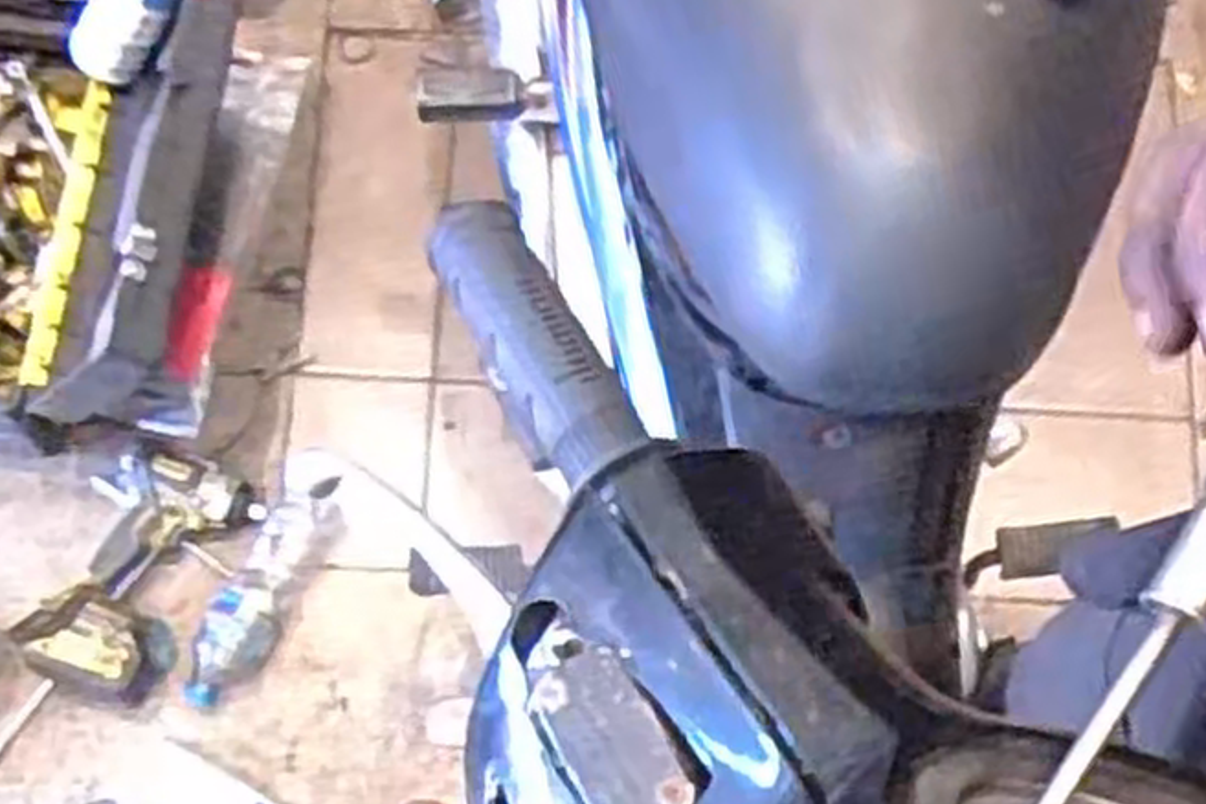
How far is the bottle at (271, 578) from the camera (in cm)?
140.4
